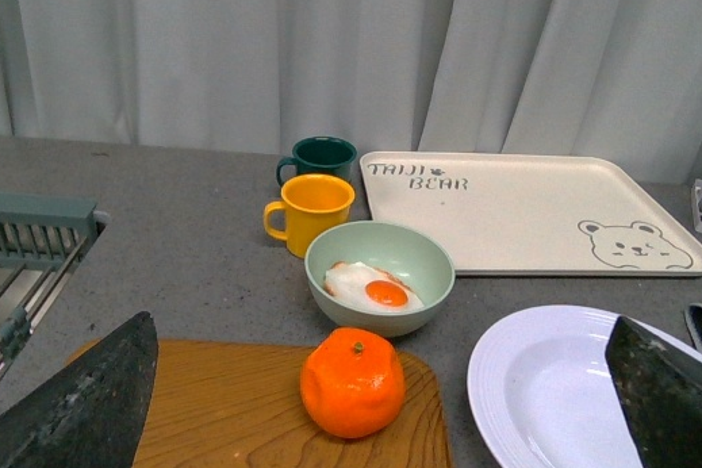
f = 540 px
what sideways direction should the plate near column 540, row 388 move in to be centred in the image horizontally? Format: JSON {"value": "left"}
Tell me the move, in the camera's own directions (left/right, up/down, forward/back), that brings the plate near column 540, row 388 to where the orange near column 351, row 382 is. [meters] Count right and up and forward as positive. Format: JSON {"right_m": -0.157, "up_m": 0.028, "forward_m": -0.080}
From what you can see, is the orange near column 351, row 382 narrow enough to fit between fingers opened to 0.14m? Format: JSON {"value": true}
